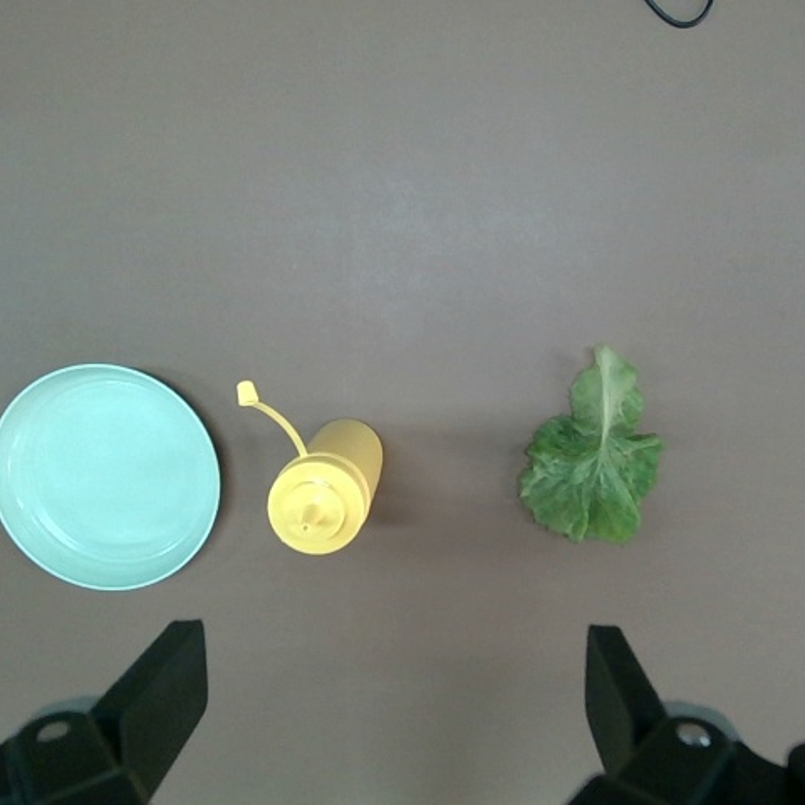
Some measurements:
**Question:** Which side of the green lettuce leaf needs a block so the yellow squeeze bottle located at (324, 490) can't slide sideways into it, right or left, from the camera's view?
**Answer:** Left.

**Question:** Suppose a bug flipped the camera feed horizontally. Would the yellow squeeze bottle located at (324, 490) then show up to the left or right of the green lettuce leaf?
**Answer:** Right.

